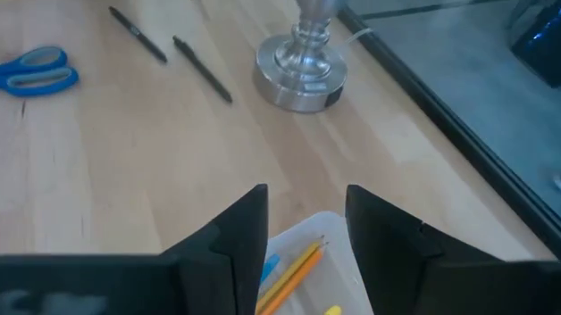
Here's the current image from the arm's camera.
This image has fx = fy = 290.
Query: Is the gap between the camera and the surface at (239, 55) smaller than 1 foot? Yes or no?
Result: No.
Query: what depth is the surface at (496, 18) at
Report lengths in feet. Tell me briefly.
Result: I'd estimate 8.2 feet.
Query: camera to the surface at (464, 34) distance pls
Report lengths in feet. Tell me briefly.
Result: Somewhere near 7.6 feet.
Query: How far away does the surface at (552, 70) sit from the point where this was shot? Report lengths in feet. Tell me briefly.
Result: The surface at (552, 70) sits about 6.7 feet away.
Query: From where this photo was taken, how far away is the surface at (305, 269)? Report lengths in feet. Tell me briefly.
Result: Approximately 0.8 feet.
Query: The surface at (464, 34) is how far from the surface at (481, 103)? Report lengths in feet. Tell me briefly.
Result: 2.6 feet or so.
Query: For the log: distance between the surface at (305, 269) and the surface at (407, 223)? Report lengths in feet. Tell me briefly.
Result: Straight line: 0.7 feet.
Query: Tell me the distance from the viewpoint to the surface at (481, 103). Report lengths in feet. Tell me briefly.
Result: 6.2 feet.
